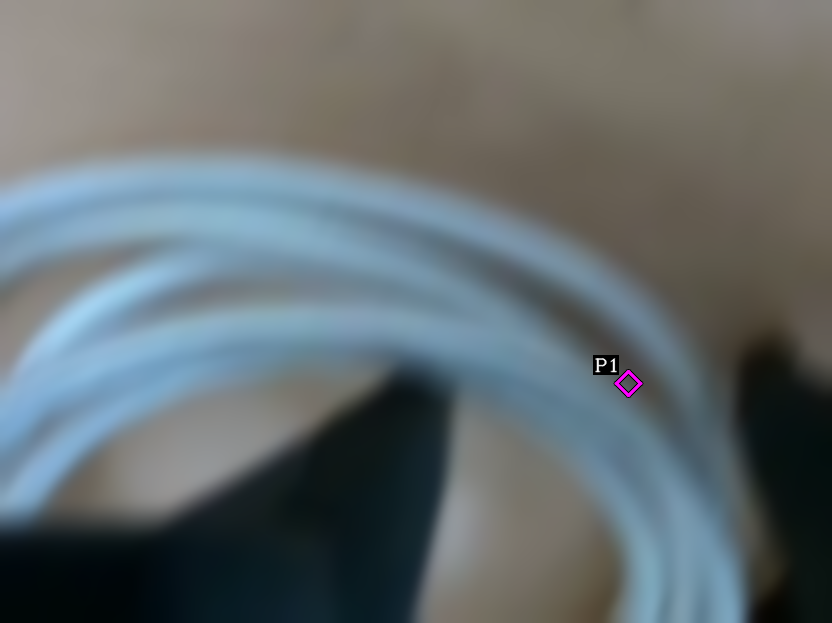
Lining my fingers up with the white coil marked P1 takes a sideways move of 5 mm to the right.
